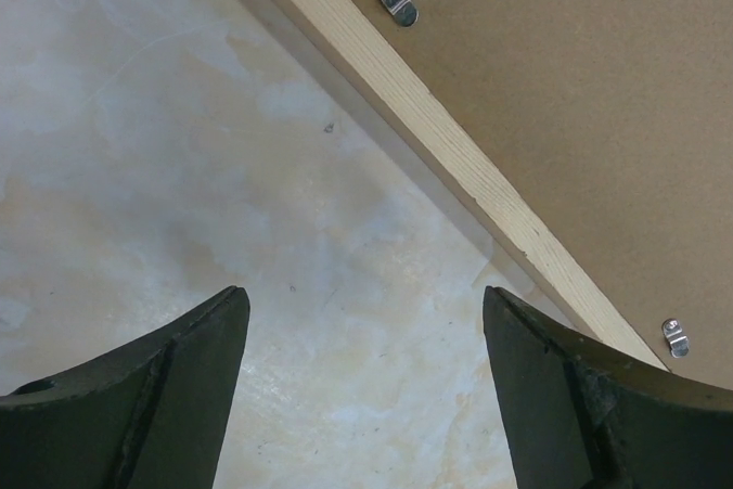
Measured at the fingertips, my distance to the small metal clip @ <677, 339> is 7.0 in.
